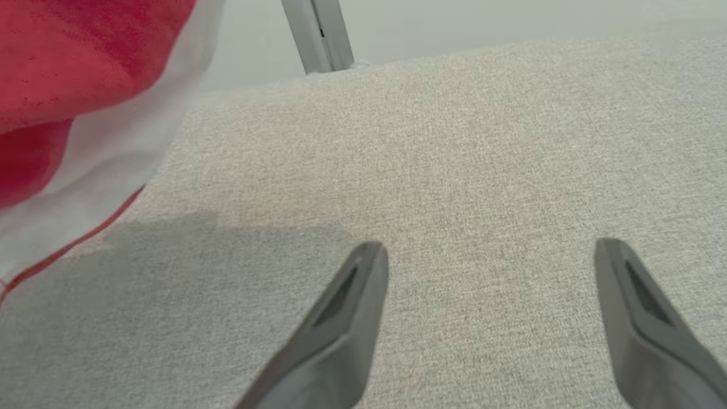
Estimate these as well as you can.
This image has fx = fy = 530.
(1) Looking at this photo, what's the depth of pixel (161, 199) (millimetres)?
Solution: 312 mm
(2) Looking at this photo, what's the depth of pixel (622, 141) (millimetres)?
Solution: 267 mm
(3) Next: pixel (281, 383) or pixel (139, 23), which is closer to the camera?
Solution: pixel (281, 383)
(4) Estimate depth: pixel (59, 394). Measure in millimetres.
Solution: 219 mm
(5) What distance separates pixel (593, 190) from the camera (millimetres)?
Solution: 240 mm
(6) Depth reading at pixel (560, 159) (millimetres)?
Solution: 265 mm
(7) distance from pixel (59, 394) to pixel (281, 383) (millimetres)?
Solution: 182 mm
